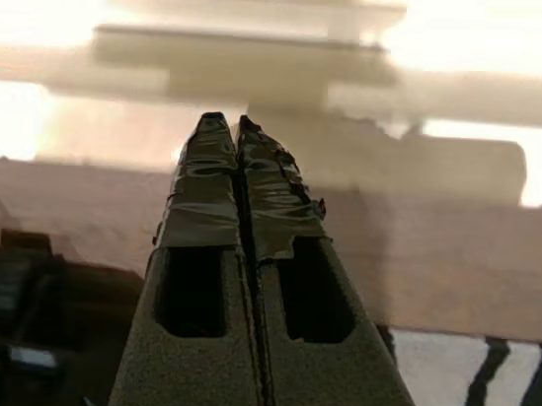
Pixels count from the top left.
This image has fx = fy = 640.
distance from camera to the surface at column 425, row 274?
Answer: 66.6cm
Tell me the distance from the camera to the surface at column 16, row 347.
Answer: 51.5cm
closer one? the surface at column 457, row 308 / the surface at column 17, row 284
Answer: The surface at column 17, row 284
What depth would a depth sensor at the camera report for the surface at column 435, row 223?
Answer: 64.1cm
